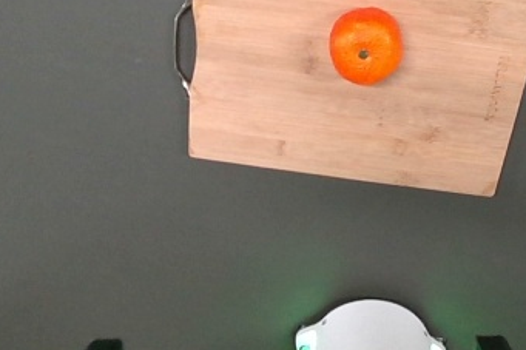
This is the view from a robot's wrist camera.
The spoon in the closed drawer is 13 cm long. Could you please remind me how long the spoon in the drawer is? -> 13 cm.
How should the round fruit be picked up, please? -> Gently, by its sides, without squeezing hard.
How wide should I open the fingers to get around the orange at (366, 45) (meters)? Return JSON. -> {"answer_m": 0.063}
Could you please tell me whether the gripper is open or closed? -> It appears open.
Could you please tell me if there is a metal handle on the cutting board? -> Yes, the cutting board has a metal handle.
